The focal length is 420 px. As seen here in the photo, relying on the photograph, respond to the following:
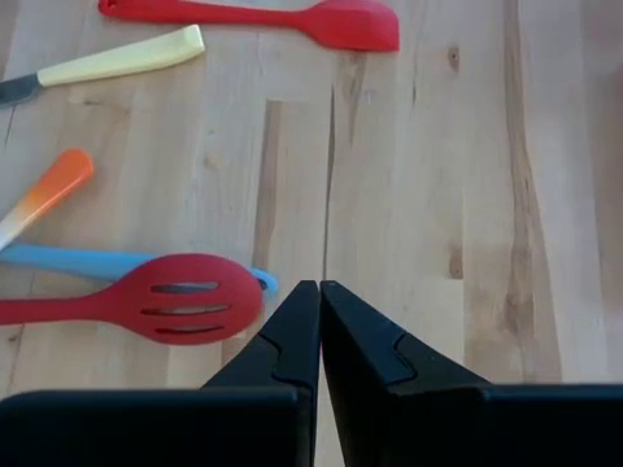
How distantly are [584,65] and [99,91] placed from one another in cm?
33.6

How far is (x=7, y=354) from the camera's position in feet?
0.77

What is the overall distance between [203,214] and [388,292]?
12.5 centimetres

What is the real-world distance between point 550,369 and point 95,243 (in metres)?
0.29

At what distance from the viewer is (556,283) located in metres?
0.27

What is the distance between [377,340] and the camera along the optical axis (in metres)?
0.07

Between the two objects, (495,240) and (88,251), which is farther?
(495,240)

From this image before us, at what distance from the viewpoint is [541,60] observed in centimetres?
30.4

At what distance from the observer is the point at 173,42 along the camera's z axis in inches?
10.69

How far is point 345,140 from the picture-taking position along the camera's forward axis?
0.919 feet

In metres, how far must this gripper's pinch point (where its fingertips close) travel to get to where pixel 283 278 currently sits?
0.15

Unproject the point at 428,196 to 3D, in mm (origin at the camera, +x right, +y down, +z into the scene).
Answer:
(75, -24, 277)

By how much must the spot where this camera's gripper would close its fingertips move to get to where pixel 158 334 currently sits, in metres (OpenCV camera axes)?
(-0.089, 0.038, 0.122)

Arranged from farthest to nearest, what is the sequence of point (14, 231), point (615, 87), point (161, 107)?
point (615, 87)
point (161, 107)
point (14, 231)

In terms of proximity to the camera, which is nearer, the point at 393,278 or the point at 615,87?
the point at 393,278

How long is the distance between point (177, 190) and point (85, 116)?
8.1 centimetres

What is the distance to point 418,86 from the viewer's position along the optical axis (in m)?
0.29

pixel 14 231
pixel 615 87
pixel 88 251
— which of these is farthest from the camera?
pixel 615 87

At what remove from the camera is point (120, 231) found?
0.840ft

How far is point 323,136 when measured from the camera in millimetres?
279

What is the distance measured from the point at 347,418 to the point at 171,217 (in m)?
0.21

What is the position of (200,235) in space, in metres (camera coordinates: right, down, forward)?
(-0.069, 0.001, 0.260)

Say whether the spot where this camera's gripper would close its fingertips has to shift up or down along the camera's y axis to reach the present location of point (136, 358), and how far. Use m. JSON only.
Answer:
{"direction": "down", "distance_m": 0.055}

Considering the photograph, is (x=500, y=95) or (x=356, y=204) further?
(x=500, y=95)

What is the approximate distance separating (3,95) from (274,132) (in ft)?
0.59

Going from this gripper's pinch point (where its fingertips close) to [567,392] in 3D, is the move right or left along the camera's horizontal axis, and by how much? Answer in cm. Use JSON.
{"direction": "right", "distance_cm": 1.8}

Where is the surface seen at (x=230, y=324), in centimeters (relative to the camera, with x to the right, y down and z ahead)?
(-4.6, 5.1, 23.6)
